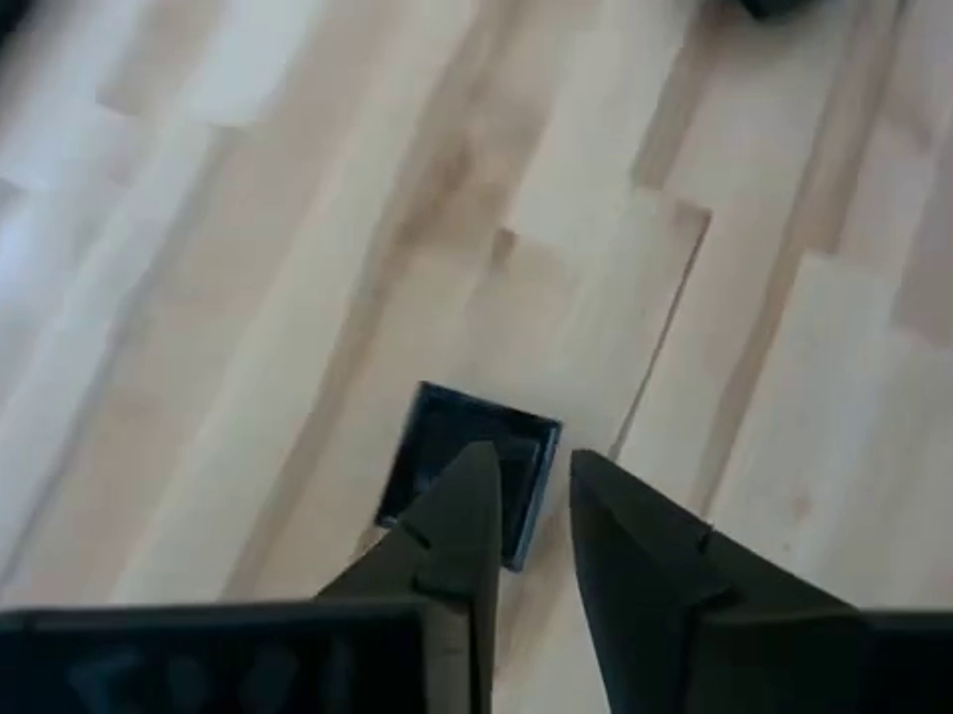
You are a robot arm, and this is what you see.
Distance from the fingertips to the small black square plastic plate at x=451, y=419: 16.2 cm.
